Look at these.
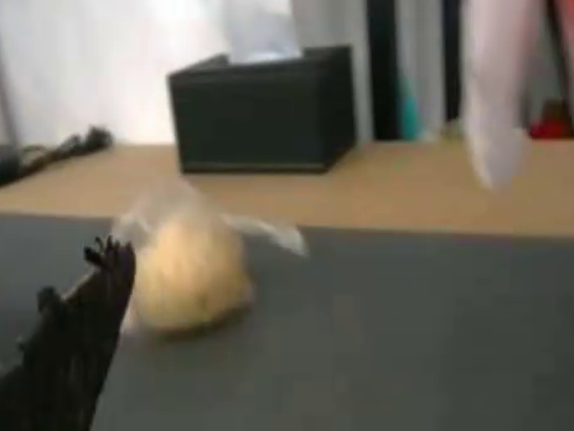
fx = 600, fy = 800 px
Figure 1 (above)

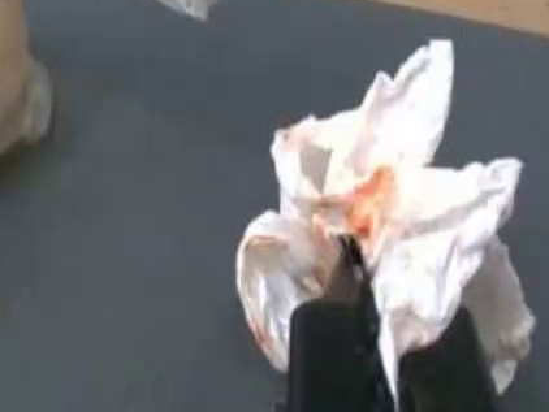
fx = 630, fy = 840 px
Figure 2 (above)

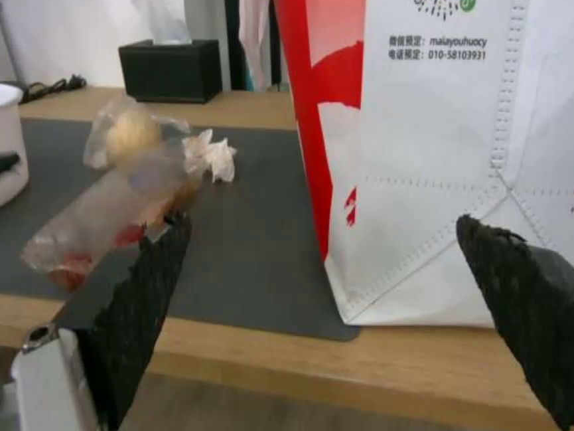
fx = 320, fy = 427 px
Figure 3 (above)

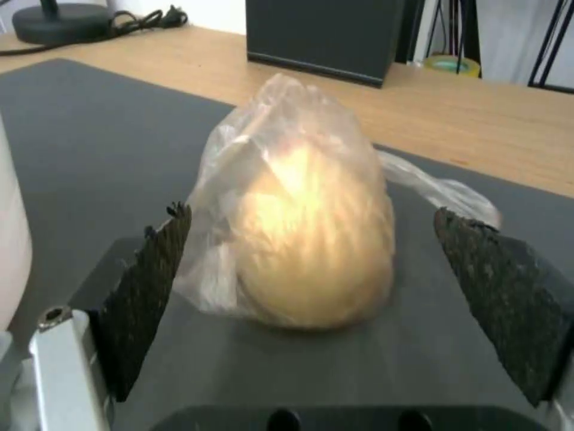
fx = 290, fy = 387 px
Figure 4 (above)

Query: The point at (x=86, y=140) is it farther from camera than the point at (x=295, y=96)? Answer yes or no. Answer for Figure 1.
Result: yes
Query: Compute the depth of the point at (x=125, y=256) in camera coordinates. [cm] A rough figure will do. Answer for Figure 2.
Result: 14 cm
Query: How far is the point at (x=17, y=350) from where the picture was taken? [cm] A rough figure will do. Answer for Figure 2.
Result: 12 cm
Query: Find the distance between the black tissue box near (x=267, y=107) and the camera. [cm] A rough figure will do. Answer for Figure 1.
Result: 72 cm
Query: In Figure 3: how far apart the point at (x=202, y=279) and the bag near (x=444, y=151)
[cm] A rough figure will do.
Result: 23 cm
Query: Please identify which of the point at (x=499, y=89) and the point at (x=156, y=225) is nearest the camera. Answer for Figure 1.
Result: the point at (x=499, y=89)
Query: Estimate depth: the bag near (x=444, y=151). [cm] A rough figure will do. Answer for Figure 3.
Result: 21 cm
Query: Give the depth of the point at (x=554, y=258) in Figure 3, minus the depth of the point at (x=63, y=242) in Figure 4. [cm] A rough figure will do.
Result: -9 cm
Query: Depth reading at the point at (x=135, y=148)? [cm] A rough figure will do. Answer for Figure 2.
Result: 18 cm
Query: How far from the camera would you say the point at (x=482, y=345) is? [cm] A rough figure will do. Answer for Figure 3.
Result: 25 cm
